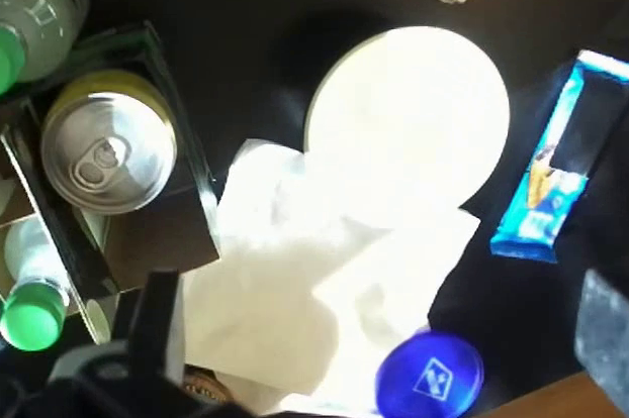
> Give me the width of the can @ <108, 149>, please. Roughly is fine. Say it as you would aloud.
five centimetres
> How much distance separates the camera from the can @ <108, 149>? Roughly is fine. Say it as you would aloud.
thirty-one centimetres
